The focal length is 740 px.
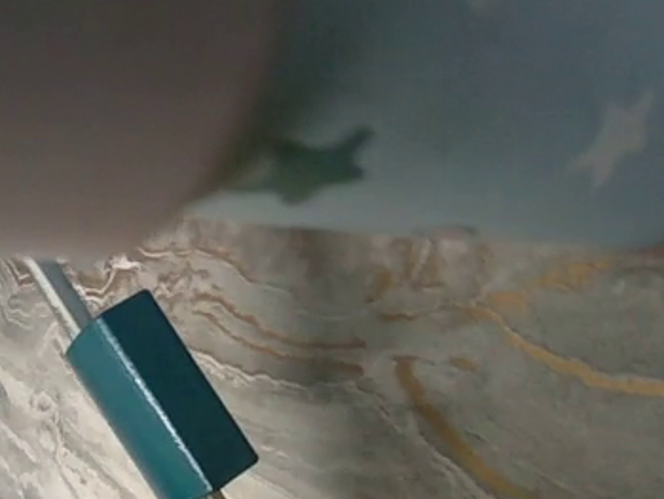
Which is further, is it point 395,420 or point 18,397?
point 18,397

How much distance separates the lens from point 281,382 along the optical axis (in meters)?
0.115

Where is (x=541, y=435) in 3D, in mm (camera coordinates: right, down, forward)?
(23, 21, 83)

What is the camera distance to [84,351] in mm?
88

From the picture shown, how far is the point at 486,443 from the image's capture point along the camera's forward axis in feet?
0.289

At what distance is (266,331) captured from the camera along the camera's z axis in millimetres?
119

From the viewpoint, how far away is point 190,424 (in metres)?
0.085

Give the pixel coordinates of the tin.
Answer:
(545, 40)

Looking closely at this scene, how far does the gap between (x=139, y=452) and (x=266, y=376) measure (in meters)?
0.033

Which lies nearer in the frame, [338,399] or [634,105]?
[634,105]

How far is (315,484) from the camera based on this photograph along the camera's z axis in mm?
108

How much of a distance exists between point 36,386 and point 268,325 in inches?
3.79

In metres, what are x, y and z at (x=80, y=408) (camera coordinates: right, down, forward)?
(-0.058, 0.037, 0.165)

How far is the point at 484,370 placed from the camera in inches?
3.51

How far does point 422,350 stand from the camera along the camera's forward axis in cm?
9.6

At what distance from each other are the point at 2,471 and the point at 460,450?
16.0 cm

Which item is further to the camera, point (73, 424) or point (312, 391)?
point (73, 424)

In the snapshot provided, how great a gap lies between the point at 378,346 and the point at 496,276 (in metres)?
0.021

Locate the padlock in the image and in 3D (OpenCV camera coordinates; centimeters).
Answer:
(162, 401), at (-2.0, 1.8, 8.5)
